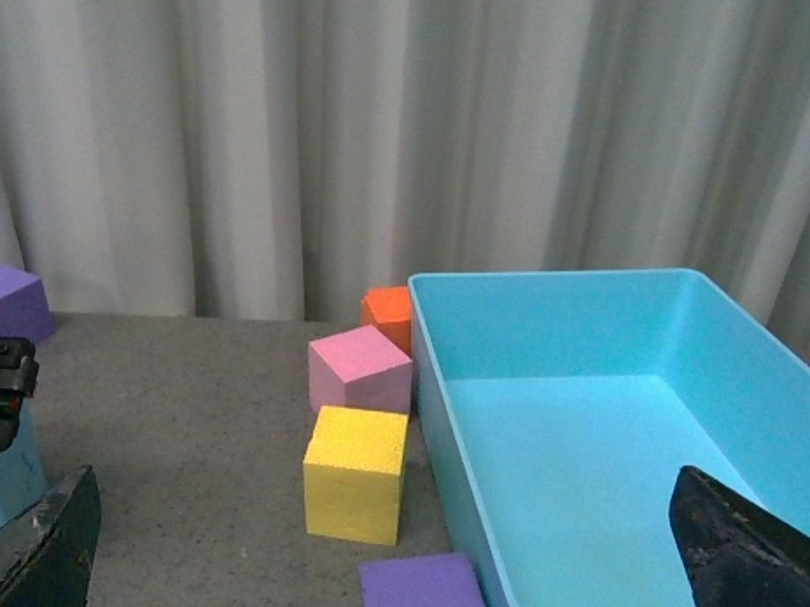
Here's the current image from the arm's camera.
quick check: the turquoise bin at (593,480) left or right of the tool tip
Reply in plain English.
Answer: Horizontally, the turquoise bin at (593,480) is offset from the gripper to the right.
Is the gripper going to be short of the turquoise bin at (593,480) even after moving 30 in in the direction it points?
Answer: no
